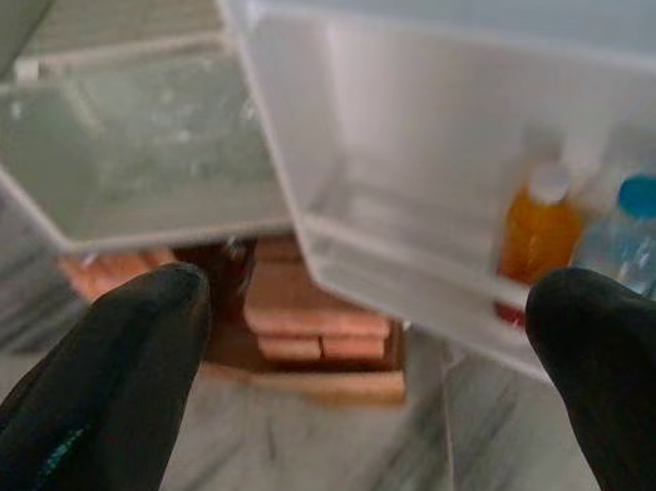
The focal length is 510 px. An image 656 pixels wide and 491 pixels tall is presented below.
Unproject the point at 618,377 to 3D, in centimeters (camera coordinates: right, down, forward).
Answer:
(4.2, 1.9, 7.2)

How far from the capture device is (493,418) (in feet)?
2.53

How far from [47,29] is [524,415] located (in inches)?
34.39

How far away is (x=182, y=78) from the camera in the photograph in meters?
0.68

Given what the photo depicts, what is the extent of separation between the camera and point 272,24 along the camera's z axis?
387 mm

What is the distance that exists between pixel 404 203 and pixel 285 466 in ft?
1.56

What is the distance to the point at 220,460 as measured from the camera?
2.636ft

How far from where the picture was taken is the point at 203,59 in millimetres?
640

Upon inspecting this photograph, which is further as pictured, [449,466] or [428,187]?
[449,466]

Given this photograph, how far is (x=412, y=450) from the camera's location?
766 millimetres

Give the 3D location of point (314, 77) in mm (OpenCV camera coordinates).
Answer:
(-11, -147, 451)

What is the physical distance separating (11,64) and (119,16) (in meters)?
0.15

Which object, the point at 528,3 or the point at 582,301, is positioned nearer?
the point at 582,301

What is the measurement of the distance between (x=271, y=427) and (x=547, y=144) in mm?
622

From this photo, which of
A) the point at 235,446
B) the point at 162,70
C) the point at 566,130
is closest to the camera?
the point at 566,130

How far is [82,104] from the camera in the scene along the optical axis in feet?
2.46

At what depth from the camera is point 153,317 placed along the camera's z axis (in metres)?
0.07

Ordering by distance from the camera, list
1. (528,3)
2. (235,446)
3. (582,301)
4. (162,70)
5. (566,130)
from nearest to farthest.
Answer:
(582,301) < (528,3) < (566,130) < (162,70) < (235,446)

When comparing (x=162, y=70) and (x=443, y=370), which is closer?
(x=162, y=70)

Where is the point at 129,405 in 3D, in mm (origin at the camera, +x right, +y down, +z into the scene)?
(-26, 21, 66)

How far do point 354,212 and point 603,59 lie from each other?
331 millimetres

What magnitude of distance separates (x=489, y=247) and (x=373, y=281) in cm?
12.6

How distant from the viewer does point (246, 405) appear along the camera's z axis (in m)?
0.85
